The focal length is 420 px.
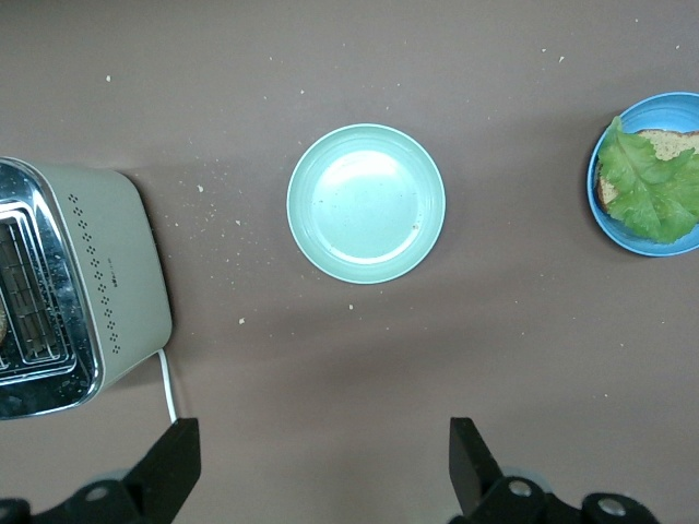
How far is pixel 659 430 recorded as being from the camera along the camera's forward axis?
23.39 inches

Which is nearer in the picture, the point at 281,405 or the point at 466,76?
the point at 466,76

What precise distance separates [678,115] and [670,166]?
73mm

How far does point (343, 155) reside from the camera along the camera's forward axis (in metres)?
0.535

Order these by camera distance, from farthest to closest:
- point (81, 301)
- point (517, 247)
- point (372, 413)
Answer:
1. point (372, 413)
2. point (517, 247)
3. point (81, 301)

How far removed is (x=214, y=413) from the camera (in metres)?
0.603

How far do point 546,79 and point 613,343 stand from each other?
0.362 meters

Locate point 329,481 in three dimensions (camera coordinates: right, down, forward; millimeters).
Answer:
(-35, 316, 617)

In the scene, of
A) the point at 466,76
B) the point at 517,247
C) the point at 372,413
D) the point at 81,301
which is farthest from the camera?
the point at 372,413

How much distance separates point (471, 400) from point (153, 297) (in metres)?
0.445

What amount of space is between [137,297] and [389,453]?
401mm

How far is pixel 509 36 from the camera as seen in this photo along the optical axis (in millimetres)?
515

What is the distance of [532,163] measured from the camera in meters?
0.540

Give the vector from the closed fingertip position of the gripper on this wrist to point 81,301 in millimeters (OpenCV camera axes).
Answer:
(-246, -29, 232)

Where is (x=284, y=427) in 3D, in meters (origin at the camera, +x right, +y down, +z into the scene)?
(-0.098, 0.230, 0.604)

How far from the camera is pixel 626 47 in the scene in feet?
1.691

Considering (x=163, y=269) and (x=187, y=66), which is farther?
(x=163, y=269)

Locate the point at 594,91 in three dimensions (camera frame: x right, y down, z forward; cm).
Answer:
(30.2, -22.0, 52.4)

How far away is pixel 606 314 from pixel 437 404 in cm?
26.0

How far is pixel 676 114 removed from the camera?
0.525 m

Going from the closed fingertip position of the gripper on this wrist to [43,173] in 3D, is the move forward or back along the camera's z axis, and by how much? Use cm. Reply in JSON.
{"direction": "forward", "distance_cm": 22.6}

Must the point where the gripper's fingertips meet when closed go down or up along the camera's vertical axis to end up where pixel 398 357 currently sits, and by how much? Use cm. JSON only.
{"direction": "down", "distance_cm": 6.3}

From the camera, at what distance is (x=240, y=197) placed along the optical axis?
0.553m

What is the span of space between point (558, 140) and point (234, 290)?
1.529 feet

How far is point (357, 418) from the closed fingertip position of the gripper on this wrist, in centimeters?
46.2

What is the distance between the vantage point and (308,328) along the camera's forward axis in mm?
580
